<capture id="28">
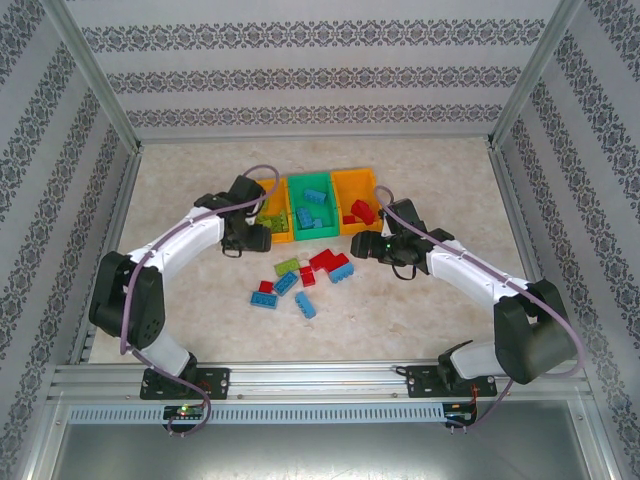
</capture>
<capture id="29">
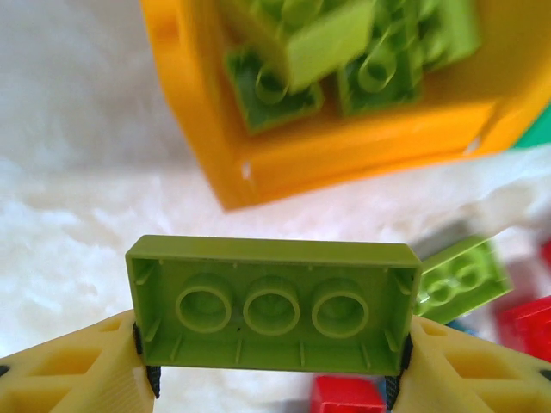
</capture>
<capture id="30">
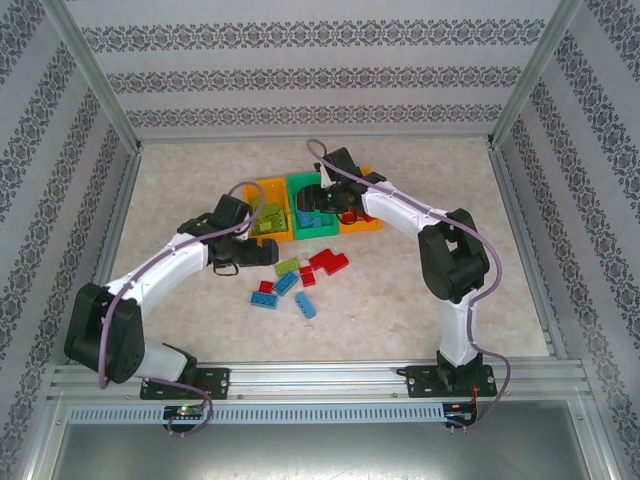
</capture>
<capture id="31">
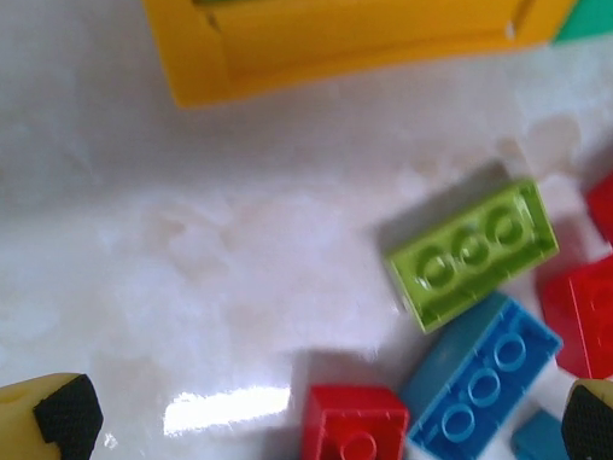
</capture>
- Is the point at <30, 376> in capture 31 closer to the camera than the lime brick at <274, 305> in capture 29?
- nope
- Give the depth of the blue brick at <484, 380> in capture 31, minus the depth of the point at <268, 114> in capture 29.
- 3.9 centimetres
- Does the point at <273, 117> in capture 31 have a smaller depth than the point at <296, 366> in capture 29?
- nope
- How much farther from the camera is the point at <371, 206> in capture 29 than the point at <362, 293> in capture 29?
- ~9.3 centimetres
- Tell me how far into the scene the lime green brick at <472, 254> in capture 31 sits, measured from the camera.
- ~17.9 centimetres
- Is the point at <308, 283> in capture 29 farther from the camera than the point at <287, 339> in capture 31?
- nope
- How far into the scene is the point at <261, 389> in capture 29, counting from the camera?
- ~18.6 centimetres
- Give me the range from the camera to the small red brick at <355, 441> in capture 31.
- ~16.6 centimetres
